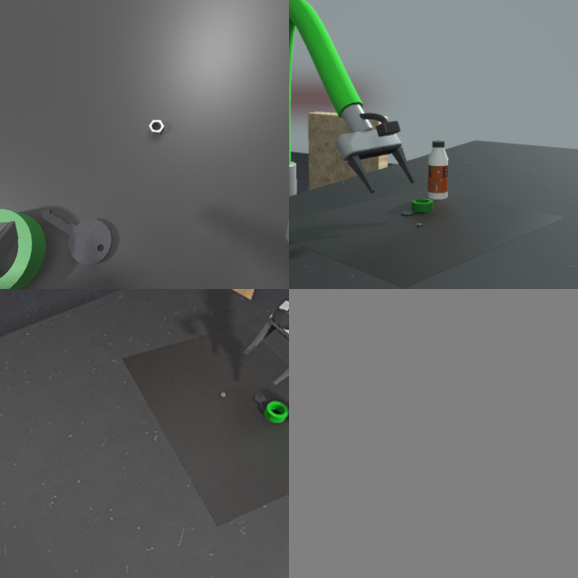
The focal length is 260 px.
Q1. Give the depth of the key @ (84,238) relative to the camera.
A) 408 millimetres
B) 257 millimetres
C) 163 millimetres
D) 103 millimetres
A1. C

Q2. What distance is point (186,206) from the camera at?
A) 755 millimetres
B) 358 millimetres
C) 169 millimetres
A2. C

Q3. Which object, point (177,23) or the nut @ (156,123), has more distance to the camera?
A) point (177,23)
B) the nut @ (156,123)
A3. A

